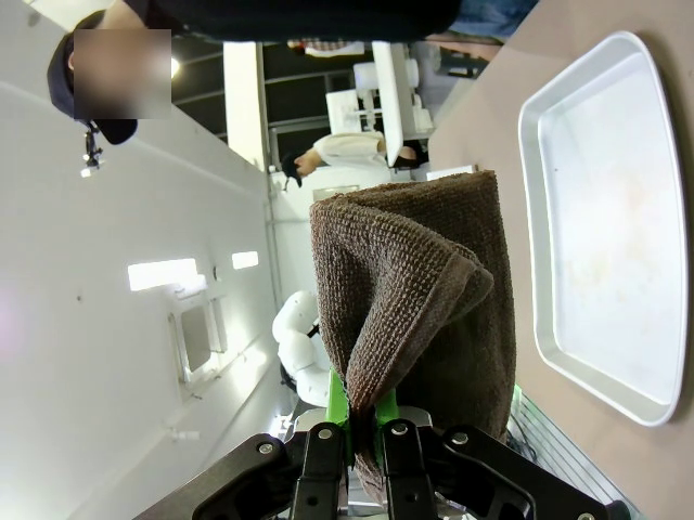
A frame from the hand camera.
Q1. How far away from the viewer does the spot at pixel (85, 346) sit, in metres?
A1. 1.81

Q2. Would you say the spot at pixel (397, 117) or the spot at pixel (274, 301) is farther from the camera?
A2. spot at pixel (274, 301)

Q3. Which is farther from the spot the photo was taken from, the spot at pixel (670, 211) or the spot at pixel (103, 502)?
A3. spot at pixel (103, 502)

Q4. What's the camera's distance to the spot at pixel (337, 96), in metres?
A4. 5.51

Q5. I want to know how far the spot at pixel (100, 274) is from the camera. (Unit: metres)
A5. 2.06

Q6. How much distance lies between the spot at pixel (337, 96) and the spot at pixel (103, 502), point to point, in metres?
A6. 5.60

